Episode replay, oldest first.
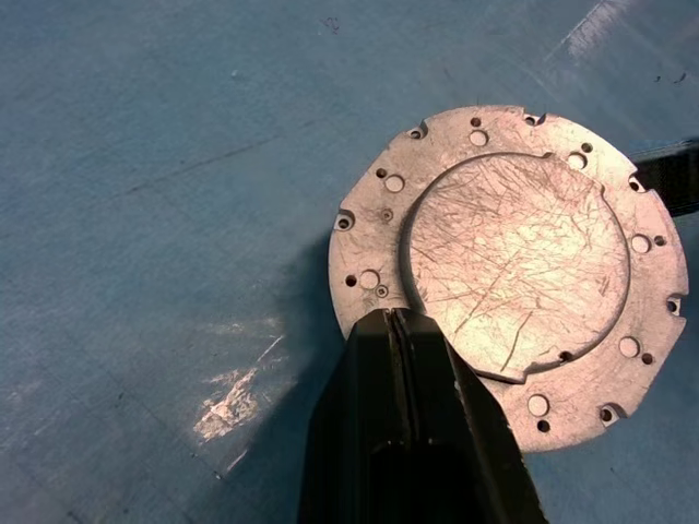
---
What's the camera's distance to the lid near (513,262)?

Somewhere near 10.9 centimetres.

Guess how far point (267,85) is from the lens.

16.6 centimetres.

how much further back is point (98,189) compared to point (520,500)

7.7 centimetres, approximately.

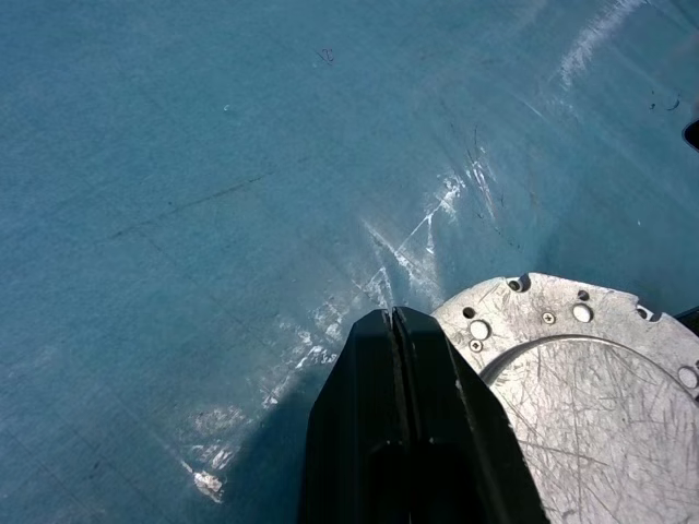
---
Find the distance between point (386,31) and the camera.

It's 20.1 centimetres away.

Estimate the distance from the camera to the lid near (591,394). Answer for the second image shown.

Roughly 9.9 centimetres.

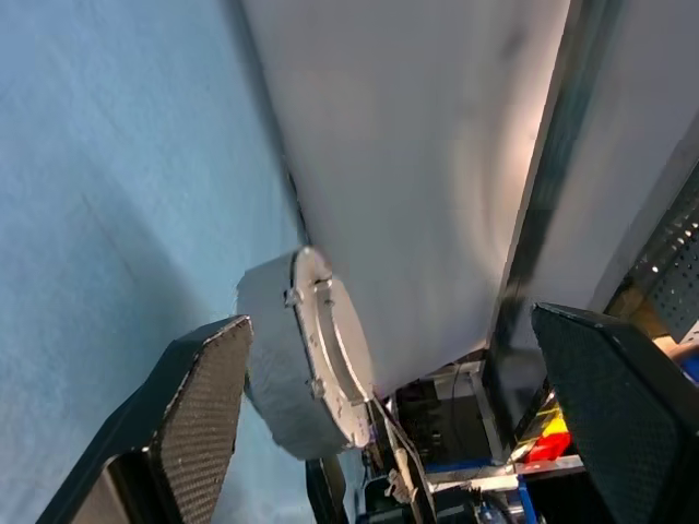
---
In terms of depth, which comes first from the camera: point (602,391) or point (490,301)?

Point (602,391) is closer.

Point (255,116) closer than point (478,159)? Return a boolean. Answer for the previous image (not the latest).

true

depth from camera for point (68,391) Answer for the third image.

It's roughly 14.5 centimetres from the lens.

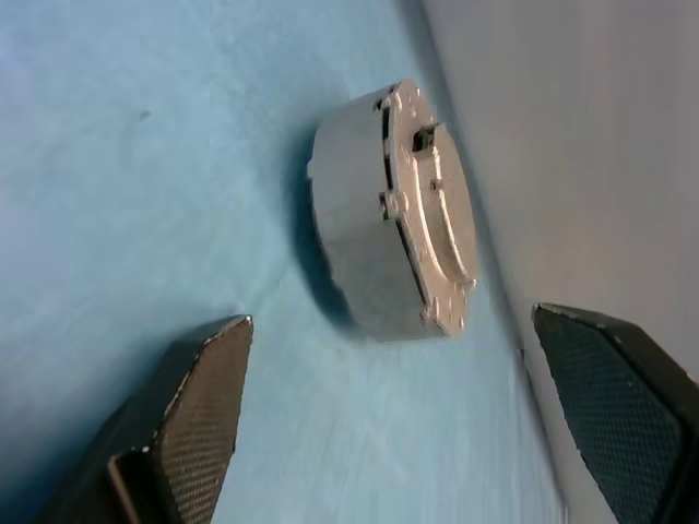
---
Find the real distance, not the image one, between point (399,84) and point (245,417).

approx 10.5 centimetres

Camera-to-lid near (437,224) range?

Its depth is about 12.9 centimetres.

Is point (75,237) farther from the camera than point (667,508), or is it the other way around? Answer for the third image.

Point (75,237) is more distant.

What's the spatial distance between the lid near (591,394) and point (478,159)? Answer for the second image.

approx 11.4 centimetres

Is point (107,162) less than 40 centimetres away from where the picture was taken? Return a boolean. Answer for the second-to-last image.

true

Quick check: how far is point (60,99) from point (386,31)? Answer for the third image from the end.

About 14.2 centimetres, straight-line.

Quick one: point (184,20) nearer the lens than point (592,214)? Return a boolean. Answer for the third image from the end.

true

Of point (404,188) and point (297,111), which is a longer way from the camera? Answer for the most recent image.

Point (297,111) is the farther one.

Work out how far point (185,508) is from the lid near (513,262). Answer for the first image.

~10.5 centimetres

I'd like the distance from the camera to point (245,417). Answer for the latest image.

It's 10.2 centimetres away.

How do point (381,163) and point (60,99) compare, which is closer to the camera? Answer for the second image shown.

Point (60,99), I think.

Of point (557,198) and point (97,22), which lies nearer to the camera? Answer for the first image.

Point (557,198), I think.

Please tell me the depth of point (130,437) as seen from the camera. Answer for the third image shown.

Close to 6.1 centimetres.

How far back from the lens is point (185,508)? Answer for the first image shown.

10.8 centimetres, roughly.

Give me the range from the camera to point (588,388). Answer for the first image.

Around 10.1 centimetres.

